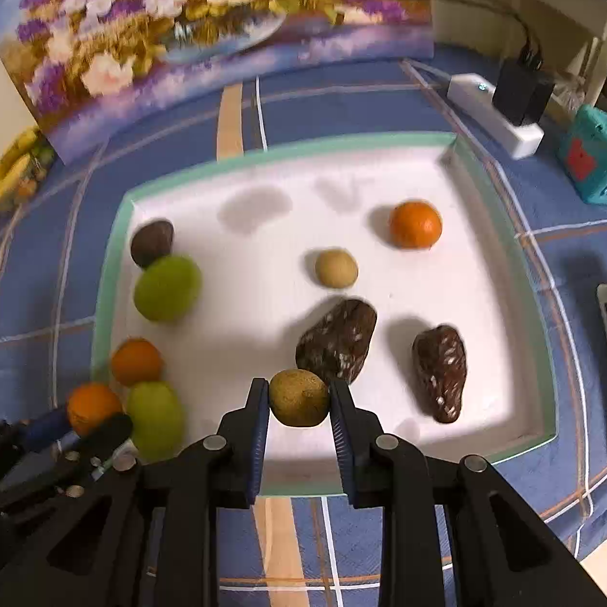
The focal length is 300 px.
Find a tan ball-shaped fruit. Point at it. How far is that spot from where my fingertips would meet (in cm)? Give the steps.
Where the fingertips would meet: at (298, 392), depth ≈ 12.9 cm
Tan ball-shaped fruit: at (336, 267), depth ≈ 17.0 cm
Ahead = object depth - fingertip depth = 17.0 - 12.9 = 4.1 cm
Right of the fingertips ≈ 2.2 cm
Down from the fingertips ≈ -6.1 cm
Distance = sqrt(ahead^2 + right^2 + down^2) = sqrt(4.1^2 + 2.2^2 + (-6.1)^2) = 7.7 cm
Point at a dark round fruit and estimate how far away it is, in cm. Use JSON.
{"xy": [152, 242], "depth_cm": 19.4}
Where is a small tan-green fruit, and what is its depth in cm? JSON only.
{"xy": [298, 399], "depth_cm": 11.2}
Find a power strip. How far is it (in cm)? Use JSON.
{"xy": [492, 113], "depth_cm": 19.5}
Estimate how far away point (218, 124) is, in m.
0.262
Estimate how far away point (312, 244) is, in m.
0.201
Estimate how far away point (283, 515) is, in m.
0.150
